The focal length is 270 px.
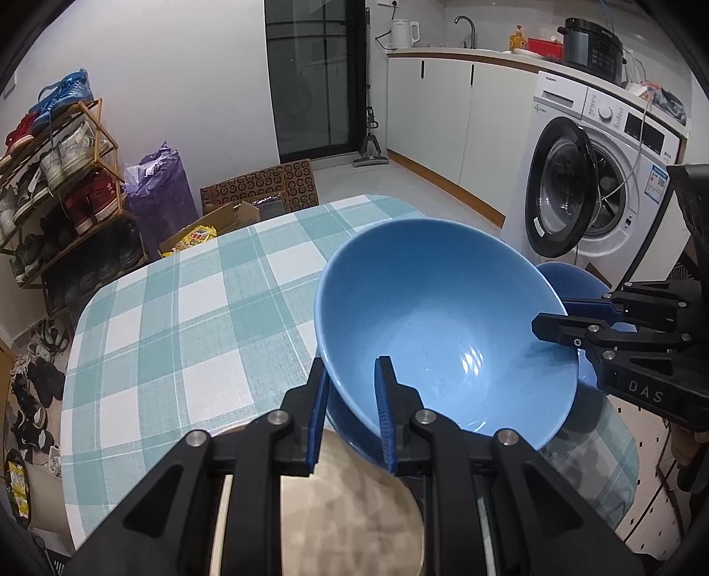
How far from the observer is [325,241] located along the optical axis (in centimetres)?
42.4

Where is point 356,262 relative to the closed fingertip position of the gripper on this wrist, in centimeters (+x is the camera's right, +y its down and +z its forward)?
(0.3, -5.5, 4.4)

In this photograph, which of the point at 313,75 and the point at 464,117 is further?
the point at 313,75

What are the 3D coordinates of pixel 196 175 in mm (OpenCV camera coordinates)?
(-635, -485, 898)

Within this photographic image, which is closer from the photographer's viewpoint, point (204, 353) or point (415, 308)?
point (415, 308)

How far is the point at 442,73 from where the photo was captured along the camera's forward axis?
1063 mm

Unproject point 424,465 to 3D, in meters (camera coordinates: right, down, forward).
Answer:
(0.020, 0.049, 0.065)

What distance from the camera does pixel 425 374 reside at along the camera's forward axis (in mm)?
194

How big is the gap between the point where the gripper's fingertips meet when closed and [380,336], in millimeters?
73

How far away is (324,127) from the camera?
162.2cm

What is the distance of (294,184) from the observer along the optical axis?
3.547 ft

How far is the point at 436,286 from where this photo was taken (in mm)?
214

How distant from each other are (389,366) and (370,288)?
8.6cm

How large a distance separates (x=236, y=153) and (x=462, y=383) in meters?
1.128

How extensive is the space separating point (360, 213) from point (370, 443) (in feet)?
1.415

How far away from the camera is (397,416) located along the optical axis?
0.081m

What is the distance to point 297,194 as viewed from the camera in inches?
43.43

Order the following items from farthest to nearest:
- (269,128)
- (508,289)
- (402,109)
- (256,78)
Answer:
(402,109)
(269,128)
(256,78)
(508,289)

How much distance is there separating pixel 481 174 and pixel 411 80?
0.782 meters

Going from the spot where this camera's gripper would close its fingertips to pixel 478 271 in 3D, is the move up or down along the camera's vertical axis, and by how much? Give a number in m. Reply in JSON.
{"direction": "up", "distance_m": 0.053}

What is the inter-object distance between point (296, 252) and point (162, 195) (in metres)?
0.593

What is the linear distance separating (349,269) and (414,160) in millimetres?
1781

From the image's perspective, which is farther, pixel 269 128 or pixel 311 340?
pixel 269 128

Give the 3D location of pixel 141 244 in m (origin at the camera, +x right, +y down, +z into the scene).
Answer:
(-0.777, -0.185, 0.768)

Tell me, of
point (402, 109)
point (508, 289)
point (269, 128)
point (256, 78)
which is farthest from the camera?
point (402, 109)

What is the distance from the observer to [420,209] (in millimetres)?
1372

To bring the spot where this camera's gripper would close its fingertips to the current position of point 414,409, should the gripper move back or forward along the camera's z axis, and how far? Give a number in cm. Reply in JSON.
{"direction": "back", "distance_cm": 4.6}
